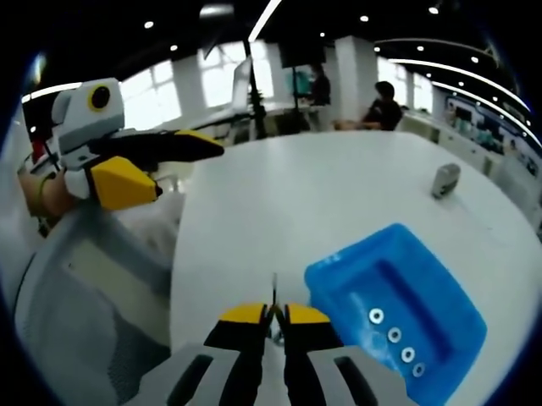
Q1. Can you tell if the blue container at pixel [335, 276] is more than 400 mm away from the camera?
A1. no

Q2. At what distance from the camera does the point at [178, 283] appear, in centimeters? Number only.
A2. 18.8

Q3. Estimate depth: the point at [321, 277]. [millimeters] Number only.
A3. 136

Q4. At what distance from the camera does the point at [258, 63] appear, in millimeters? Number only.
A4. 2903

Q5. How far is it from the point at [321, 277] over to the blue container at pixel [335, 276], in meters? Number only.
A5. 0.024

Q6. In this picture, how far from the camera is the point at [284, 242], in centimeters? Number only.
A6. 23.0

